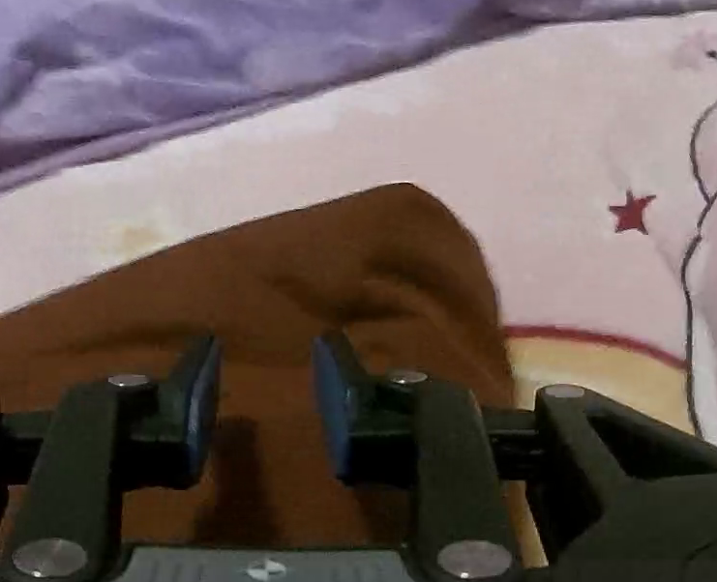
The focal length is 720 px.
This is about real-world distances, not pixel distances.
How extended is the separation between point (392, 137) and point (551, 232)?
122mm

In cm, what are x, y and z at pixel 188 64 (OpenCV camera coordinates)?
(-11.5, -15.3, 46.4)

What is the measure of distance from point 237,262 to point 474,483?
4.40 inches

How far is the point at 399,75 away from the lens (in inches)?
17.42

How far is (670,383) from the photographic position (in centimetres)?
24.3

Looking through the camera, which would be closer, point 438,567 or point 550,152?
point 438,567

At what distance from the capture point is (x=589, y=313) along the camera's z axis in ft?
0.902

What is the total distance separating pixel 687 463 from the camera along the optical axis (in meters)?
0.080

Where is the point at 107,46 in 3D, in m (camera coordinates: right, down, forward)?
(-0.179, -0.173, 0.474)

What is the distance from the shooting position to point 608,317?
0.890 feet

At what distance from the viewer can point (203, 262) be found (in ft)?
0.574

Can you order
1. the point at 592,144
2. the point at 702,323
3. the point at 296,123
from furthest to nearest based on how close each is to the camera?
the point at 296,123 → the point at 592,144 → the point at 702,323

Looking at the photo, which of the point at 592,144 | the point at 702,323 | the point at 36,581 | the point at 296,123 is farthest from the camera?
the point at 296,123

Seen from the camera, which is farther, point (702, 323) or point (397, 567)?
point (702, 323)

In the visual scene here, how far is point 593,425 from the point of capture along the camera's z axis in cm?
9.1

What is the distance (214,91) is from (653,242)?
0.985ft

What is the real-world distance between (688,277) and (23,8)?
0.588 meters

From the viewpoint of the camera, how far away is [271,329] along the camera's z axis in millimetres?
163

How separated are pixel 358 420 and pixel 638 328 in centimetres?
19.5

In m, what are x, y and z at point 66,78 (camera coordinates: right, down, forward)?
(-0.208, -0.149, 0.469)

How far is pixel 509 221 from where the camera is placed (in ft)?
1.060

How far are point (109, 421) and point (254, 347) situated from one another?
0.244 feet

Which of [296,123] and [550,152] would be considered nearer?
[550,152]
